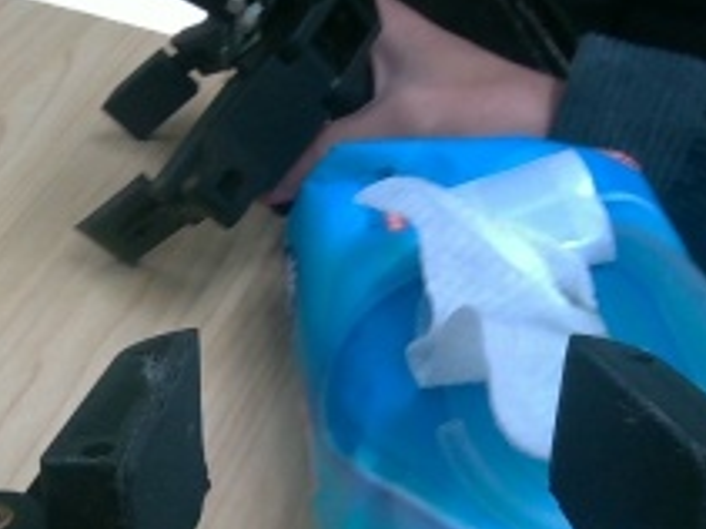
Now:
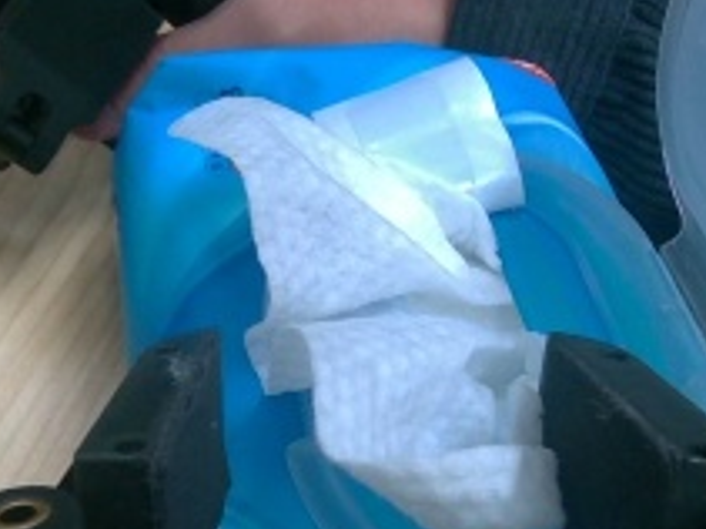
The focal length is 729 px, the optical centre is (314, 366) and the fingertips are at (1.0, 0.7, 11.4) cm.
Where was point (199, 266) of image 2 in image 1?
[367, 297]
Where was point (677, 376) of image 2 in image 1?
out of view
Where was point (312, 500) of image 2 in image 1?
[458, 466]
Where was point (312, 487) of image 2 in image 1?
[457, 457]
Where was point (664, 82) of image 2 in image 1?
out of view
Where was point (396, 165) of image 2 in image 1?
[518, 229]
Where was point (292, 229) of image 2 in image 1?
[449, 271]
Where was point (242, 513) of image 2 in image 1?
[409, 471]
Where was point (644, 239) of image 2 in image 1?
out of view
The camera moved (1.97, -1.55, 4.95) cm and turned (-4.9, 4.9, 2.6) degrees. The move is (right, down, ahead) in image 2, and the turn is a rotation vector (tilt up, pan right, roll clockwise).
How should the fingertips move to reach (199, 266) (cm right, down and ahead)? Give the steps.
Same point in image 1: (367, 297)
Lens distortion: small
With the camera's turn undone = (367, 297) rotated by (4.9, -4.9, -2.6) degrees = (300, 233)
Parallax in x = 300 - 199 = 101 px
Pixels from centre = 300 - 314 = -14 px
Depth = (focal length * move right - pixels from centre * move ahead) / parallax = (729 * 1.97 - (-14) * 4.95) / 101 = (1436.13 - (-69.3)) / 101 = 1505.43 / 101 = 14.9 cm
Right of the camera = (x - centre x) * depth / focal length = (199 - 314) * 14.9 / 729 = -2.4 cm
Down from the camera = (y - centre y) * depth / focal length = (266 - 366) * 14.9 / 729 = -2.0 cm
Offset = (right, down, depth) - fingertips = (-2.4, -2.0, 14.9) - (1.0, 0.7, 11.4) = (-3.4, -2.7, 3.5) cm
Would closing now pinch that exact spot? no
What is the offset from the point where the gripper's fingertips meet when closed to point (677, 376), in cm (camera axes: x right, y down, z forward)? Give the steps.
Same point in image 1: out of view, so can't triangulate
Depth ~ 13.2 cm
Right of the camera = (x - centre x) * depth / focal length = (677 - 314) * 13.2 / 729 = 6.6 cm
Down from the camera = (y - centre y) * depth / focal length = (376 - 366) * 13.2 / 729 = 0.2 cm
Offset = (right, down, depth) - fingertips = (6.6, 0.2, 13.2) - (1.0, 0.7, 11.4) = (5.6, -0.5, 1.8) cm
Would closing now pinch that exact spot? no
